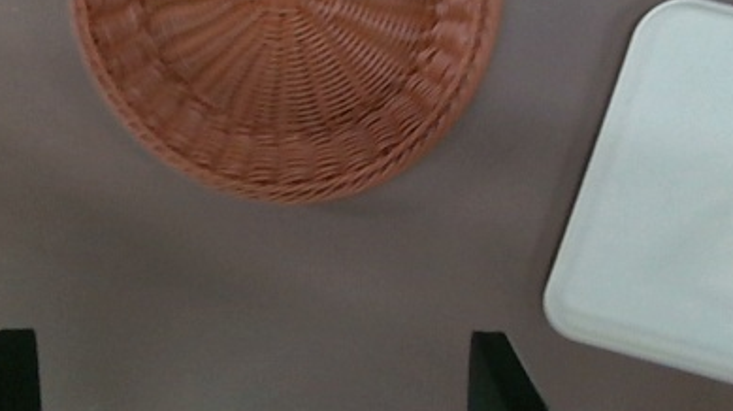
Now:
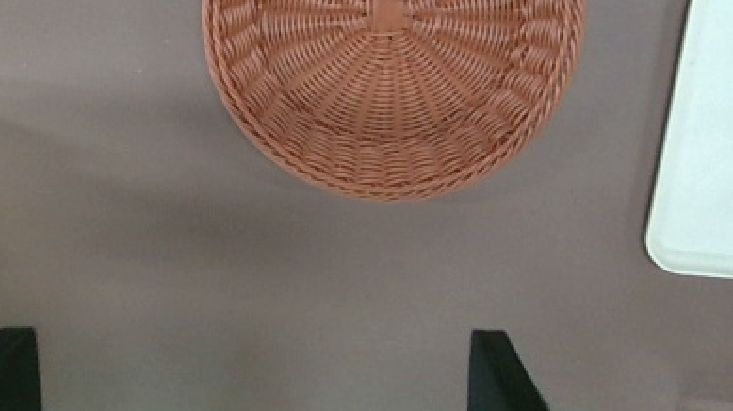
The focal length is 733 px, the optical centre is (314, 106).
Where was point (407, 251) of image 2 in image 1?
[279, 258]
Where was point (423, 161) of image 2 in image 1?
[297, 160]
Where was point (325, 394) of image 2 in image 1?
[172, 397]
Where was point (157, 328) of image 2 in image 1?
[5, 292]
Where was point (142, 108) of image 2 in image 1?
[12, 51]
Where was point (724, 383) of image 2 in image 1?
out of view
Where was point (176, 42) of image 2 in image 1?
out of view
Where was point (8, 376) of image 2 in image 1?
on the gripper
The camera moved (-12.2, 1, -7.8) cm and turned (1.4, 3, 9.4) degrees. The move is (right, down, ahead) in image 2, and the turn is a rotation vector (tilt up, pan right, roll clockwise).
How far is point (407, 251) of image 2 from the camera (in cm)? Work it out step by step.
Match in image 1: (279, 258)
Lens distortion: small
With the camera's turn undone = (279, 258) rotated by (-1.4, -3, -9.4) degrees = (267, 284)
Disparity in x = 267 - 407 = -140 px
Pixels from centre = 267 - 314 = -47 px
Depth = (focal length * move right - pixels from centre * move ahead) / disparity = (733 * (-12.2) - (-47) * (-7.8)) / (-140) = (-8942.6 - 366.6) / (-140) = -9309.2 / (-140) = 66.5 cm
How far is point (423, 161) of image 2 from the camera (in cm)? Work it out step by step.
Match in image 1: (297, 160)
Lens distortion: small
With the camera's turn undone = (297, 160) rotated by (-1.4, -3, -9.4) degrees = (269, 183)
Disparity in x = 269 - 423 = -154 px
Pixels from centre = 269 - 314 = -45 px
Depth = (focal length * move right - pixels from centre * move ahead) / disparity = (733 * (-12.2) - (-45) * (-7.8)) / (-154) = (-8942.6 - 351) / (-154) = -9293.6 / (-154) = 60.3 cm
